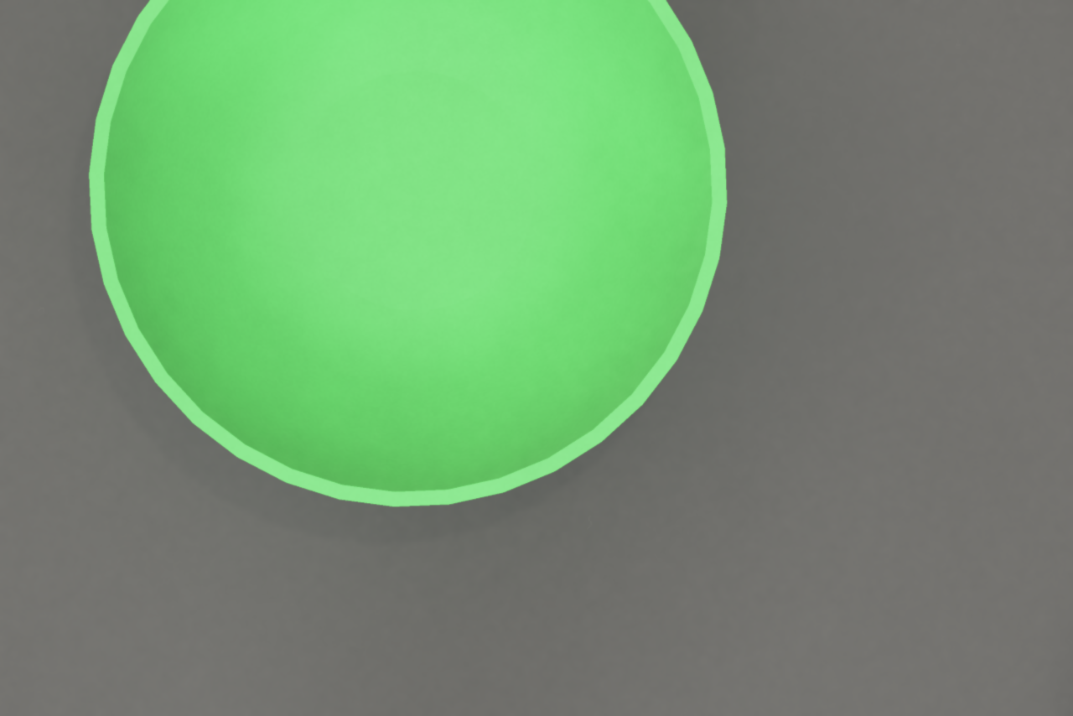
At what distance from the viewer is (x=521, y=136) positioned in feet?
2.28

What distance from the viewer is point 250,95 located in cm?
68.9

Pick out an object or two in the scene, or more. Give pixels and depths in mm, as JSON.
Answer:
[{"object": "bowl", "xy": [407, 229], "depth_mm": 696}]

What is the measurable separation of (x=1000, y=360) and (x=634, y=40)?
4.37 inches

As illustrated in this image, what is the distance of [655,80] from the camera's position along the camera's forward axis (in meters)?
0.67

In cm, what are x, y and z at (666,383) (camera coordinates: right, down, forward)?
(2.9, 0.6, 70.2)

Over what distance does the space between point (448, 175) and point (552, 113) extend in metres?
0.03

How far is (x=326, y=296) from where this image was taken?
0.70 metres

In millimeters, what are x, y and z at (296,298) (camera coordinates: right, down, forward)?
(-53, -13, 696)

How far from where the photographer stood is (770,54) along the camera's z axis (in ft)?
2.29

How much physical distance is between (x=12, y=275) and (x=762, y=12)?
175 mm

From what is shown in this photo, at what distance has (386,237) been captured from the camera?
69.7 centimetres

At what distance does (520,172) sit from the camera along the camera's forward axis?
2.283 ft

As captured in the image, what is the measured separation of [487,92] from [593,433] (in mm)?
86

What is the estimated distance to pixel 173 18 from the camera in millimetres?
659
